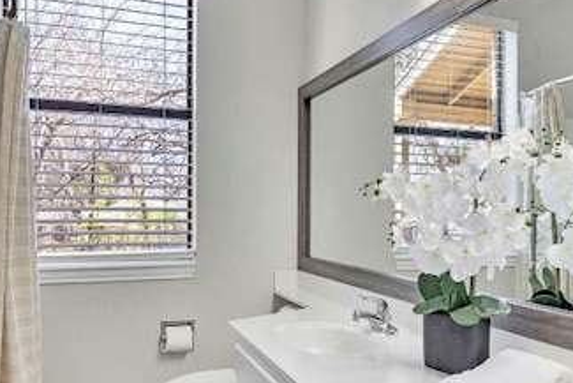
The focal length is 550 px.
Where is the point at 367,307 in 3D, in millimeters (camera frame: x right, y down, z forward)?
(309, 439, 2043)

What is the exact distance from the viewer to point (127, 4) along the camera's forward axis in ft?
8.85

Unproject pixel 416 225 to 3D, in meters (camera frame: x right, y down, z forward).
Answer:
(0.32, 0.08, 1.33)

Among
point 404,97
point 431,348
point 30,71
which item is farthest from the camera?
point 30,71

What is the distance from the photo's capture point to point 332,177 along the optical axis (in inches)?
98.1

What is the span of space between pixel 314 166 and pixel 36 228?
1.24 metres

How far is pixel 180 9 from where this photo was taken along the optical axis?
2.78 meters

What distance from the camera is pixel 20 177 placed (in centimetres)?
214

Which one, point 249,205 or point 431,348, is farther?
point 249,205

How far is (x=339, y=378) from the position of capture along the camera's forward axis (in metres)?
1.29

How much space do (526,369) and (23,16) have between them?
249 cm

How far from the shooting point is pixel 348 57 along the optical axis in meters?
2.36

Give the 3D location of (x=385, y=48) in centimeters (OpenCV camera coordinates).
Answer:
(37, -53, 205)

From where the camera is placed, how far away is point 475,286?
138 centimetres

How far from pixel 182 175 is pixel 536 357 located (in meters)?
1.94

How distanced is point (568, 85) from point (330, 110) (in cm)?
138

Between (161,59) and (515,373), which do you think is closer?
(515,373)

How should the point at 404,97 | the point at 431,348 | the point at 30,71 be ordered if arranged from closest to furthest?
the point at 431,348
the point at 404,97
the point at 30,71

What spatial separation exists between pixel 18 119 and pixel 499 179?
1781 millimetres

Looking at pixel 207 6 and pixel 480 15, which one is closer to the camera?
pixel 480 15

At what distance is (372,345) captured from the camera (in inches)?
67.1

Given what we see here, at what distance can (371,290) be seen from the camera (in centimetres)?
204

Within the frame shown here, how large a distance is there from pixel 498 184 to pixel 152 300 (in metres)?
1.90
